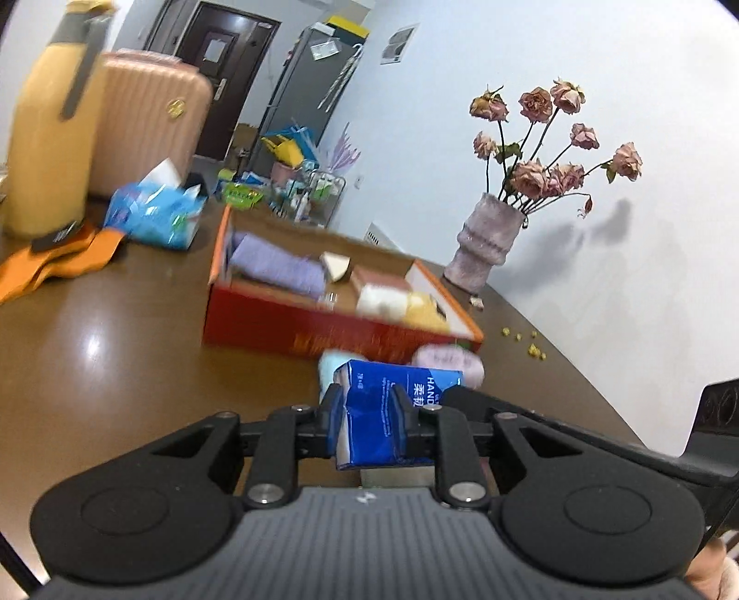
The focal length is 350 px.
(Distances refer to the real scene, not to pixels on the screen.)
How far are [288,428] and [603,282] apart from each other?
86.0cm

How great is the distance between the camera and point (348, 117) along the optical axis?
2382 millimetres

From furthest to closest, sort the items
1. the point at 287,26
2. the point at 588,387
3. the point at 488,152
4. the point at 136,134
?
the point at 287,26
the point at 488,152
the point at 588,387
the point at 136,134

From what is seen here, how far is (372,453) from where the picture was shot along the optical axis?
13.2 cm

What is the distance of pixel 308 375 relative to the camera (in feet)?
1.093

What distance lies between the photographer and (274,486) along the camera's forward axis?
61mm

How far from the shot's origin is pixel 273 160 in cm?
275.3

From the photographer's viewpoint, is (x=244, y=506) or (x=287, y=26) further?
(x=287, y=26)

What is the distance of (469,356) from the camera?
39.6cm

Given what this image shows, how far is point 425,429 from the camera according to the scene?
0.325 ft

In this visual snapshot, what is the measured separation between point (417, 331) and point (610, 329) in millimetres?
603

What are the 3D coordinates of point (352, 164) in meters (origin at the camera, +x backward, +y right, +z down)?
(-2.125, -0.103, -0.948)

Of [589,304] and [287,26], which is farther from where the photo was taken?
[287,26]

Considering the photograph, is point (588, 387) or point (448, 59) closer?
point (588, 387)

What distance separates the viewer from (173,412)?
22.4 cm

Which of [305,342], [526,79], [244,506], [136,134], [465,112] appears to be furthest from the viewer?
[465,112]

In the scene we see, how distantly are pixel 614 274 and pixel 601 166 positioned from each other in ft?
0.846

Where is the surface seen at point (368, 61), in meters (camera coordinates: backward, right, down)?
(-2.292, 0.000, -2.015)

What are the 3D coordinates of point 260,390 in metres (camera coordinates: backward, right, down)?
(-0.288, -0.095, 0.072)

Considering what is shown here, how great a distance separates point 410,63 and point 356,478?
2.188 metres

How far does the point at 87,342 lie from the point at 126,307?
0.065m

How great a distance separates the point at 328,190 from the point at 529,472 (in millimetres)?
2141

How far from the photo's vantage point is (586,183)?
2.478 feet
